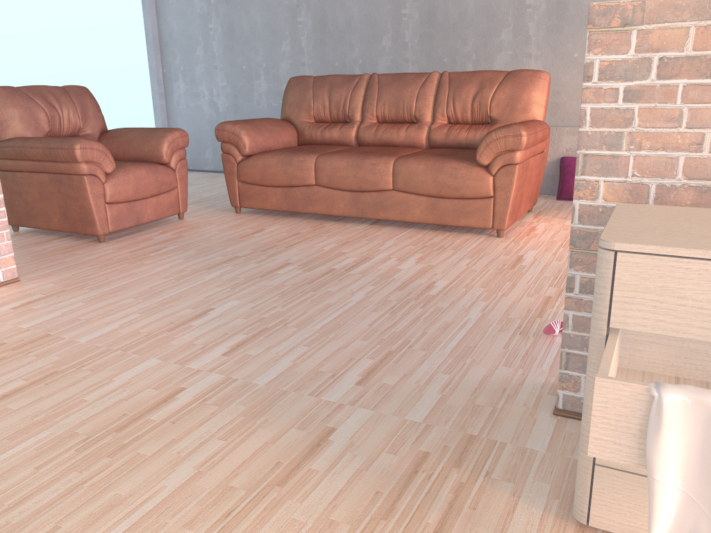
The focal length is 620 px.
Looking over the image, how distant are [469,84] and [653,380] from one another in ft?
11.0

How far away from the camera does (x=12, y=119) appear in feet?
12.5

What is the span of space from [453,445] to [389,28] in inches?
180

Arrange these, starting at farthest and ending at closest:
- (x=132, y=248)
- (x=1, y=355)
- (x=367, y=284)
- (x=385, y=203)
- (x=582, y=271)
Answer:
(x=385, y=203) > (x=132, y=248) > (x=367, y=284) > (x=1, y=355) > (x=582, y=271)

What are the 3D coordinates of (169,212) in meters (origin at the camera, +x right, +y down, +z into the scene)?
(-1.26, -0.36, 4.16)

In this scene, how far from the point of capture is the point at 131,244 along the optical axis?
12.0 ft

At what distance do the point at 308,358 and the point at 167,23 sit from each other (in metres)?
5.49

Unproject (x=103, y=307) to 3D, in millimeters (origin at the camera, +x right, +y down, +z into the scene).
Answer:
(-1070, 173, 2617)

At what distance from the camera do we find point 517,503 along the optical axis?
53.1 inches

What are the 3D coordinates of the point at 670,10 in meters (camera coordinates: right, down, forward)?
(0.68, -0.56, 1.34)

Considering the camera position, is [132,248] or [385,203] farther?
[385,203]

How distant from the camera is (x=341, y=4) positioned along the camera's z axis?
5505 millimetres

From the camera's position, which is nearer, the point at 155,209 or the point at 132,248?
the point at 132,248

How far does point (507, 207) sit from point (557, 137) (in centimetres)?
159

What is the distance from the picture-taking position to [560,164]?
15.7 feet

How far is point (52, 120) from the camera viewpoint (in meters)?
4.00

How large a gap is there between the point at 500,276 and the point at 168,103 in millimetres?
5005

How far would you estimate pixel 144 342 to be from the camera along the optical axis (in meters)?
2.24

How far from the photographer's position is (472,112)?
420 cm

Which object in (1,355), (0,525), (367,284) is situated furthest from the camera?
(367,284)

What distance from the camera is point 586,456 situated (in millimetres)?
1217

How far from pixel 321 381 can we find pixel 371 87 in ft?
10.2

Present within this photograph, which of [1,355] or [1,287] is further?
[1,287]
